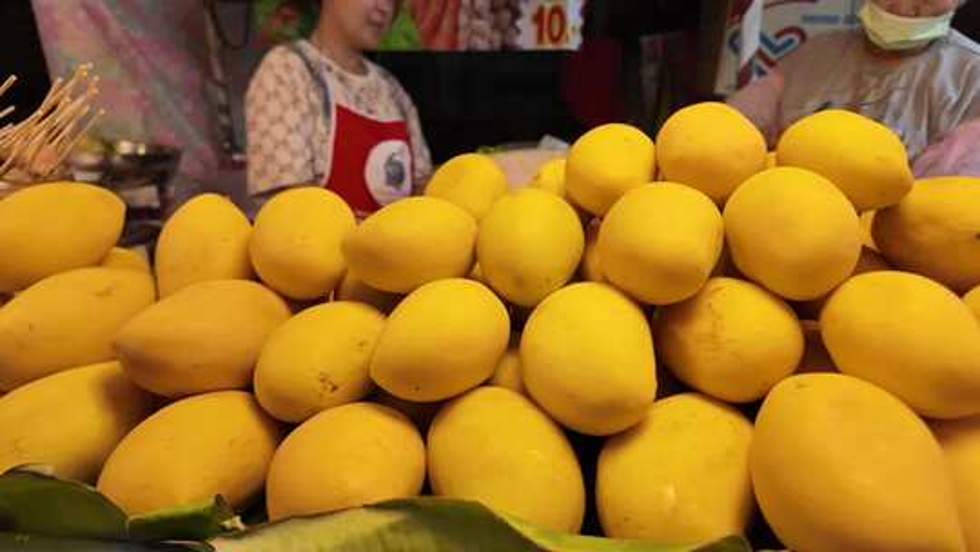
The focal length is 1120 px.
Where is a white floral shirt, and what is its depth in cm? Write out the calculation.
Location: (309, 117)
Edge pixels: (247, 124), (412, 104)
Apparent size = sqrt((412 - 247)^2 + (124 - 104)^2) = 166 px
Physical size ≈ 39.9 cm
Depth = focal length * physical size / apparent size = 1120 * 39.9 / 166 = 269.2 cm
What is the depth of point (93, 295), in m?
1.48
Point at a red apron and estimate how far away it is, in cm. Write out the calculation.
Location: (369, 160)
Edge pixels: (351, 109), (382, 206)
Apparent size = sqrt((382 - 351)^2 + (206 - 109)^2) = 102 px
Physical size ≈ 25.7 cm
Depth = focal length * physical size / apparent size = 1120 * 25.7 / 102 = 282.2 cm
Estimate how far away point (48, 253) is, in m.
1.52
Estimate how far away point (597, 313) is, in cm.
133.5
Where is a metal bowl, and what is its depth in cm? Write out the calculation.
Location: (138, 164)
Edge pixels: (100, 167), (178, 160)
Apparent size = sqrt((178 - 100)^2 + (167 - 160)^2) = 78 px
Physical size ≈ 19.5 cm
Depth = focal length * physical size / apparent size = 1120 * 19.5 / 78 = 280.0 cm
